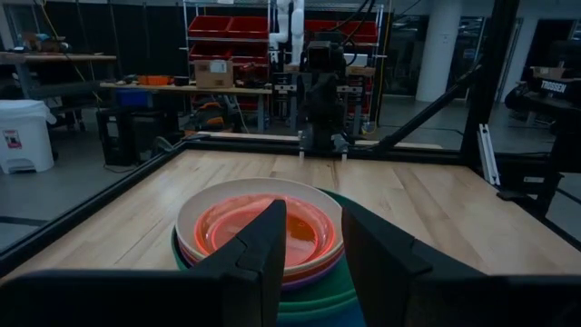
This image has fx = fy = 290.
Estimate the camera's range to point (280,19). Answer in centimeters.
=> Approximately 243.7 centimeters.
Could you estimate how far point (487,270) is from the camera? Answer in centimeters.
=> Approximately 36.7 centimeters.
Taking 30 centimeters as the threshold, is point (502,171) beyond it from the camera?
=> Yes.
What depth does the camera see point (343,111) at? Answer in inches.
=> Approximately 28.0 inches.
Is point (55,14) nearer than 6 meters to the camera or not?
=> Yes.
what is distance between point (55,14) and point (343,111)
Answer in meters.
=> Approximately 4.165 meters.
